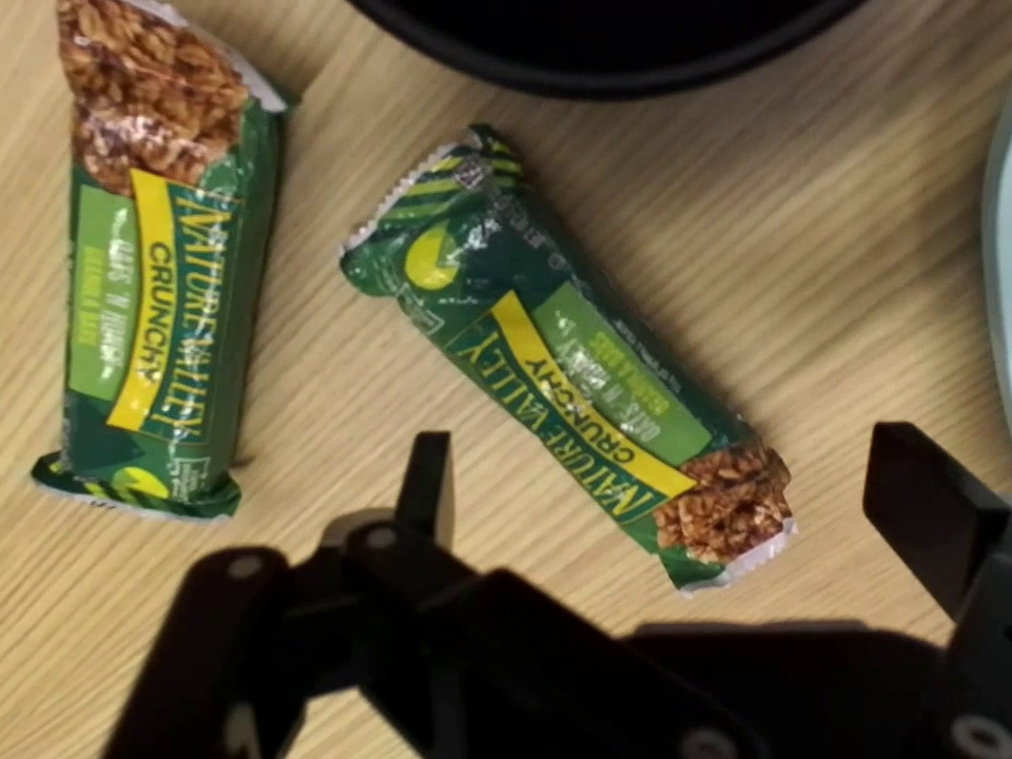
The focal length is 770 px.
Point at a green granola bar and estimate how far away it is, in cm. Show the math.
Location: (563, 370)
Endpoints: (399, 181), (762, 562)
Span in pixels = √((762 - 399)² + (562 - 181)²) = 526 px
Actual span ≈ 13.3 cm
Depth = focal length · actual span / span in pixels = 770 · 13.3 / 526 = 19.5 cm
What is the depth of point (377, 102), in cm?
18.6
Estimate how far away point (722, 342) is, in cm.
20.2
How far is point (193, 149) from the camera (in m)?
0.17
